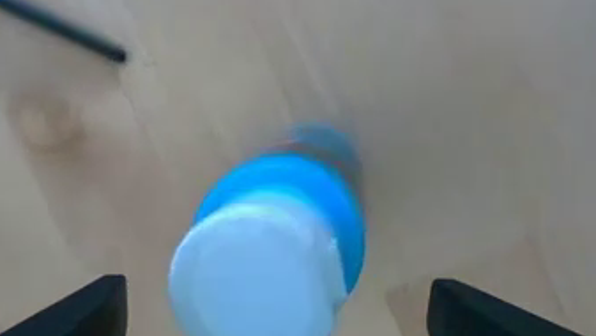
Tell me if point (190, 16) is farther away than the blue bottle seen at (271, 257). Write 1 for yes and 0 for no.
1
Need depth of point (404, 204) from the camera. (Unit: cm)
18.1 cm
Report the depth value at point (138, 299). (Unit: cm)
19.6 cm
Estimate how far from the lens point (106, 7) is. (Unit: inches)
7.1 in
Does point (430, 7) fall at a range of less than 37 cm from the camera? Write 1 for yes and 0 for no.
1
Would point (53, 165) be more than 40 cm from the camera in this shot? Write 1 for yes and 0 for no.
0
